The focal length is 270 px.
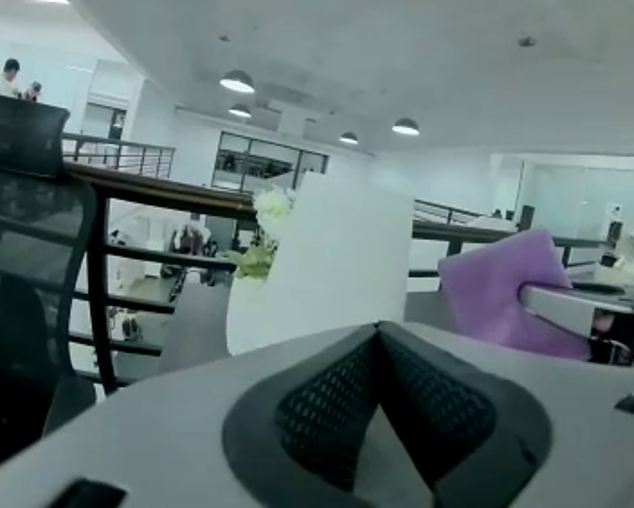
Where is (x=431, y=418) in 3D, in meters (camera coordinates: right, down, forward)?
(0.035, 0.057, 0.083)

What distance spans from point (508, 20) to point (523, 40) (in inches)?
28.00

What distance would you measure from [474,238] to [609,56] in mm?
3657

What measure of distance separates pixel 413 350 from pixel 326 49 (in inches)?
182.18

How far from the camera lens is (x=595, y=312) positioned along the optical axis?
14.1 cm

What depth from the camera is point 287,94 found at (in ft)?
17.072

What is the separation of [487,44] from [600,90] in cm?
167.0

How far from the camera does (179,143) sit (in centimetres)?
584.9

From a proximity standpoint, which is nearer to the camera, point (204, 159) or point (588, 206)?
point (588, 206)

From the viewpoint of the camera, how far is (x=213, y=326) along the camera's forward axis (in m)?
0.624

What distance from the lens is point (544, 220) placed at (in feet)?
12.093

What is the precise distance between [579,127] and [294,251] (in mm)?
4078

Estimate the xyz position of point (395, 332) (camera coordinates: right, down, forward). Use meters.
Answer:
(0.030, 0.032, 0.106)

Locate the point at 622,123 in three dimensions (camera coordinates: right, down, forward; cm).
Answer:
(351.3, -130.9, 164.6)

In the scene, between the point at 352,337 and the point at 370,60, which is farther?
the point at 370,60

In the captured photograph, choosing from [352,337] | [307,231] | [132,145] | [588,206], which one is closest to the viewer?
[352,337]

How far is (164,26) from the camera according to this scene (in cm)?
283.1

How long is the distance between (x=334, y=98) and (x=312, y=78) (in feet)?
2.692

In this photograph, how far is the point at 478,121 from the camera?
3585 mm

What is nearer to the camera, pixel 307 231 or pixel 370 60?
pixel 307 231

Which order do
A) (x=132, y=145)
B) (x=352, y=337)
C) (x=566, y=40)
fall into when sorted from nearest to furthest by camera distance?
(x=352, y=337), (x=566, y=40), (x=132, y=145)

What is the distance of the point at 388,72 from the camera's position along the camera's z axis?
373.0 cm

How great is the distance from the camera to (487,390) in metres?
0.064
